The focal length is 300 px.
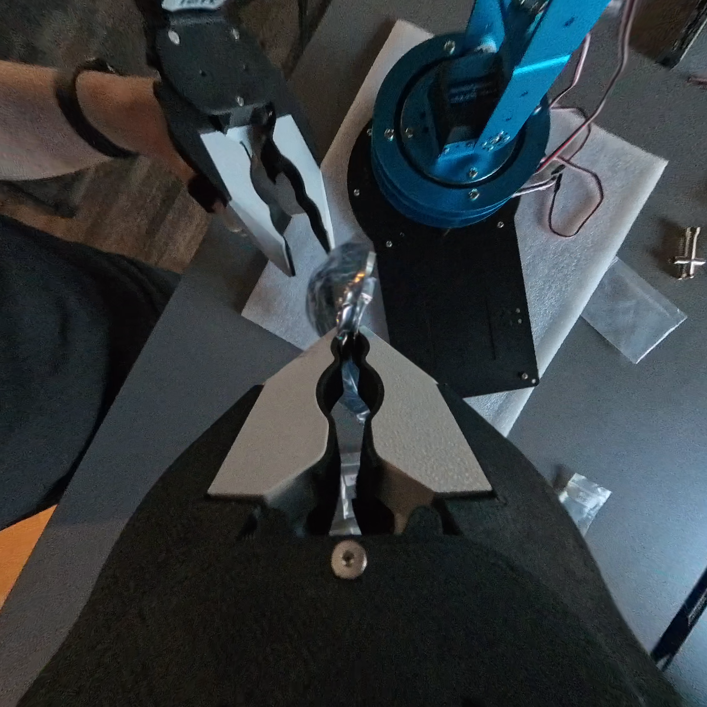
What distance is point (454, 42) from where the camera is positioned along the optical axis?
200 millimetres

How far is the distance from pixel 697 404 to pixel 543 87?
1.050ft

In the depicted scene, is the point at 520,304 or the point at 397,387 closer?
the point at 397,387

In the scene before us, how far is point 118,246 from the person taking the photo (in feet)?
4.46

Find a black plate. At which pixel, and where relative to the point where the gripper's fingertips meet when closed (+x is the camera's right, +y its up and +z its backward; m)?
[459,313], offset (0.100, 0.023, -0.121)

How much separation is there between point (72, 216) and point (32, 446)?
166.8cm

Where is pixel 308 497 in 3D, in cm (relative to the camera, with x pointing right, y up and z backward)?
(-1.1, -3.4, -7.1)

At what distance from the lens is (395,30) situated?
274mm

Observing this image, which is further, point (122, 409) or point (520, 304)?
point (122, 409)

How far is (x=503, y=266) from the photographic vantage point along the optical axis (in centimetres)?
27.2

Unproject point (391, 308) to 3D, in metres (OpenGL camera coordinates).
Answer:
(0.035, 0.042, -0.275)

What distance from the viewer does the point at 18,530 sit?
53.26 inches

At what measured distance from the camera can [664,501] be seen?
0.928ft

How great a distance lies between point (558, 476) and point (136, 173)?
184.8 centimetres

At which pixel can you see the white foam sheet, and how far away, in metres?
[275,306], 0.285 metres

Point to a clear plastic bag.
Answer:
[344,283]

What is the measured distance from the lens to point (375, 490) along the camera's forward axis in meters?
0.07

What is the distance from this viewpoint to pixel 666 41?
58.6cm

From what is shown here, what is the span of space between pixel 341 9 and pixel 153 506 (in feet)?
1.37
